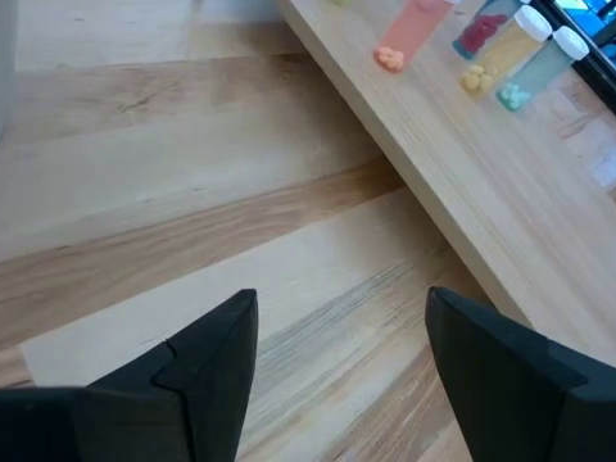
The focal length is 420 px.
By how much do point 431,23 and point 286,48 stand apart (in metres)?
0.11

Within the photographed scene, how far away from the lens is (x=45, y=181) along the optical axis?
0.19m

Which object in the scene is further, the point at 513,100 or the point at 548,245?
the point at 513,100

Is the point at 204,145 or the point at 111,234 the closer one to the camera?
the point at 111,234

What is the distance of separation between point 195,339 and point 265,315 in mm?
132

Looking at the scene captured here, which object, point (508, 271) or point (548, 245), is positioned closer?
point (508, 271)

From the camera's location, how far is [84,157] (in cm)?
20.2

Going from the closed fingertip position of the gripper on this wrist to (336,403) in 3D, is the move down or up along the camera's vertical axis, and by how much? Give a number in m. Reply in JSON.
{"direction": "down", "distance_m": 0.063}

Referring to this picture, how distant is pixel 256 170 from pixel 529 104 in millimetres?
258

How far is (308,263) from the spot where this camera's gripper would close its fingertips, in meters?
0.12

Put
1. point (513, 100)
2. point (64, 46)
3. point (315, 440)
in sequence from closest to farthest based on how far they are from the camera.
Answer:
1. point (315, 440)
2. point (64, 46)
3. point (513, 100)

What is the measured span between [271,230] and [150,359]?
16.6 cm

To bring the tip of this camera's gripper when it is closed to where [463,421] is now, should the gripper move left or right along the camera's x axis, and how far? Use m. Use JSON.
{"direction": "right", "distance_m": 0.024}

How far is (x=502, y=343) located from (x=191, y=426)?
53mm

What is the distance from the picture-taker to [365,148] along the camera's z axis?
0.30 m

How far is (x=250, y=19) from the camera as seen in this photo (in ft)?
1.04

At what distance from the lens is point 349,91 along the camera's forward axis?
0.838 ft

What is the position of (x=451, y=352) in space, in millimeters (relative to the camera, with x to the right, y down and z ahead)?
(31, 27, 91)

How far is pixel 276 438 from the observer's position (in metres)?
0.18

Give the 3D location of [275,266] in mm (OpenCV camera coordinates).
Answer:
(-17, 19, 221)

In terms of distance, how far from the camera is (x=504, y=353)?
0.233 ft

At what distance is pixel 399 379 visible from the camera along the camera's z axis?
222mm

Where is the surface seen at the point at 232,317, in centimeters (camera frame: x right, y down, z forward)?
(-1.5, 1.8, 8.5)

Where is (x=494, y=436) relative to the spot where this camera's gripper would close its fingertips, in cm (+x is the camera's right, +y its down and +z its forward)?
(2.5, 1.8, -3.4)

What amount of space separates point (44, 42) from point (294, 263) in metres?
0.18

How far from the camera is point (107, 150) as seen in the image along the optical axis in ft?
0.69

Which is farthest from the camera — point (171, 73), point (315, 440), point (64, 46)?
point (171, 73)
